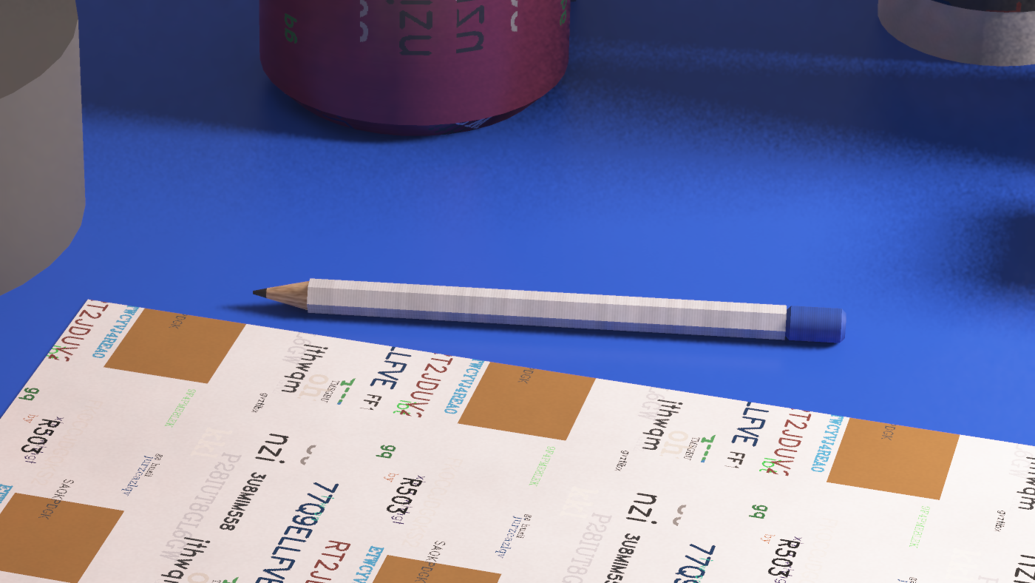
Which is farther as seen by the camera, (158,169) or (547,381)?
(158,169)

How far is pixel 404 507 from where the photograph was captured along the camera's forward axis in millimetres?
782

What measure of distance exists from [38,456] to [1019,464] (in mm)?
204

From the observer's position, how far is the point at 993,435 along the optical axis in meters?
0.81

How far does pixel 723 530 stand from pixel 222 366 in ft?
0.40

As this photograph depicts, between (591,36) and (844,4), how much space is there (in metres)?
0.07

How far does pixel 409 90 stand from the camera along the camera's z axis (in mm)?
911

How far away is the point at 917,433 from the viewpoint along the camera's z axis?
0.81 meters

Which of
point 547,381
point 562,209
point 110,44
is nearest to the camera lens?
point 547,381

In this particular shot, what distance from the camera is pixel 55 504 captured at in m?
0.78

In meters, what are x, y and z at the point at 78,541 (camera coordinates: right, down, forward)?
(-0.088, 0.050, 0.769)

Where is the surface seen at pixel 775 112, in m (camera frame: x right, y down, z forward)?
(0.063, -0.044, 0.939)

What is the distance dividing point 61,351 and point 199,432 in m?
0.04

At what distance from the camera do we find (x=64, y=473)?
79.0 cm

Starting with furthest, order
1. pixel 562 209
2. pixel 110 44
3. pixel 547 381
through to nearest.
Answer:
pixel 110 44
pixel 562 209
pixel 547 381

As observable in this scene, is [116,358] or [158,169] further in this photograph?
[158,169]

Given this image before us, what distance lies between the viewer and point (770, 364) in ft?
2.74

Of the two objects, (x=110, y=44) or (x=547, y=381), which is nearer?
(x=547, y=381)

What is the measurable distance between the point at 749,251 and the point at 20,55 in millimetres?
171

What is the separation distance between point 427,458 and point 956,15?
23.1cm

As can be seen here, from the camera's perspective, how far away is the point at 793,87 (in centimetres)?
95.1

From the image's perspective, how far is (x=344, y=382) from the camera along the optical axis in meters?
0.82

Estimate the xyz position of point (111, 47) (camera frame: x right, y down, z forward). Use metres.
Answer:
(-0.102, -0.061, 0.962)
